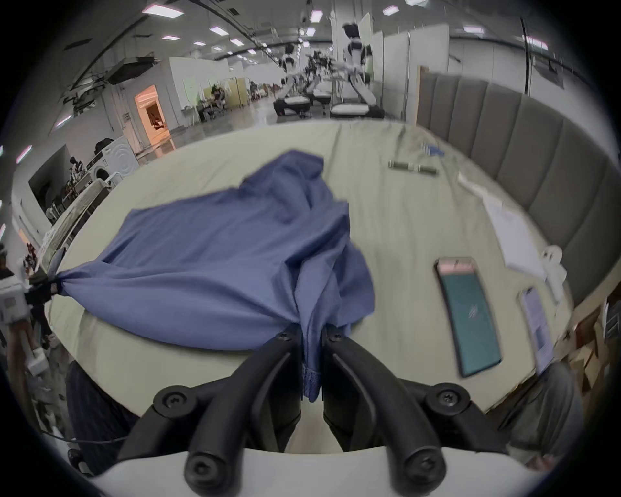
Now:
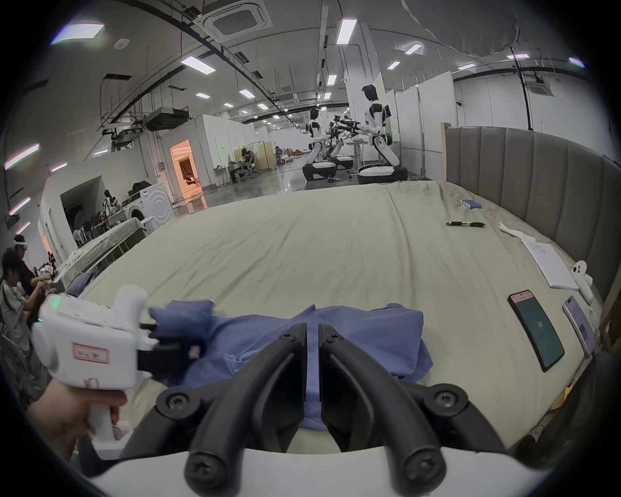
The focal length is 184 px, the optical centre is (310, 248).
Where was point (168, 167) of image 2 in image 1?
[133, 117]
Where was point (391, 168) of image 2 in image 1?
[366, 107]
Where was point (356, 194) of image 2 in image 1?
[304, 131]
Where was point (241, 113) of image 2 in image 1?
[213, 50]
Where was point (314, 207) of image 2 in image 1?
[253, 145]
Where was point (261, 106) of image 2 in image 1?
[236, 42]
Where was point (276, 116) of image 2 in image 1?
[252, 52]
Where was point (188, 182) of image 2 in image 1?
[156, 126]
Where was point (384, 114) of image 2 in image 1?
[363, 53]
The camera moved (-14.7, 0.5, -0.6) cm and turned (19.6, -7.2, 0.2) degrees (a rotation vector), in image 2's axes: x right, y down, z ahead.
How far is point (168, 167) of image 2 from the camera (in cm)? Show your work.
In image 1: (133, 117)
Lens distortion: too large to triangulate
Estimated depth ≈ 567.2 cm
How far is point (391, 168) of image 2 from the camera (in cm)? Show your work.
In image 1: (366, 107)
Lens distortion: too large to triangulate
Estimated depth ≈ 220.2 cm
